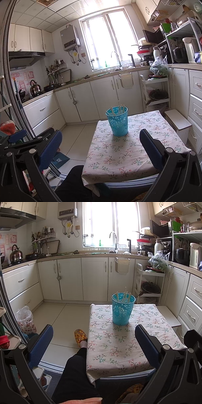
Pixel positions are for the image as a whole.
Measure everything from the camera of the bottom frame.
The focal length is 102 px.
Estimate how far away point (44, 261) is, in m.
1.355
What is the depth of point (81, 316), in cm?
134.2
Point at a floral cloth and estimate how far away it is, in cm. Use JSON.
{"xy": [124, 346], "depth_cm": 41.9}
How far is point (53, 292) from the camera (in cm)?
157.5
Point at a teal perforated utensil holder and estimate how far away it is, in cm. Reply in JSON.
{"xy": [123, 309], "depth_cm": 49.8}
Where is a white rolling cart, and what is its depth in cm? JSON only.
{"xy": [153, 295], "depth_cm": 112.7}
